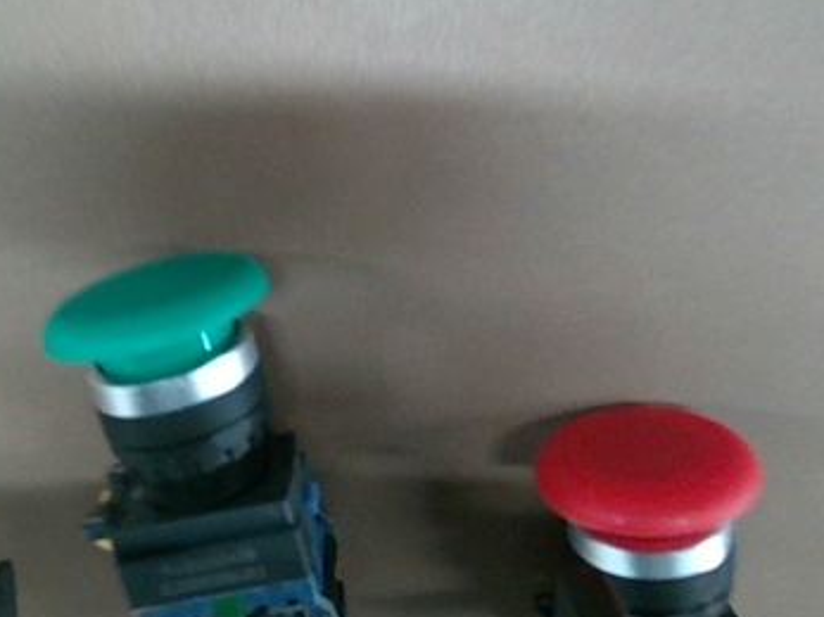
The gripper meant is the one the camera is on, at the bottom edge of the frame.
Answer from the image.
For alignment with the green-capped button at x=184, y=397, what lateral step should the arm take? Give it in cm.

1.8 to the left

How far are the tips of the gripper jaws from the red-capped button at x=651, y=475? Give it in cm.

6.7

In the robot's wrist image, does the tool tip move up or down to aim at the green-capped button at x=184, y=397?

up

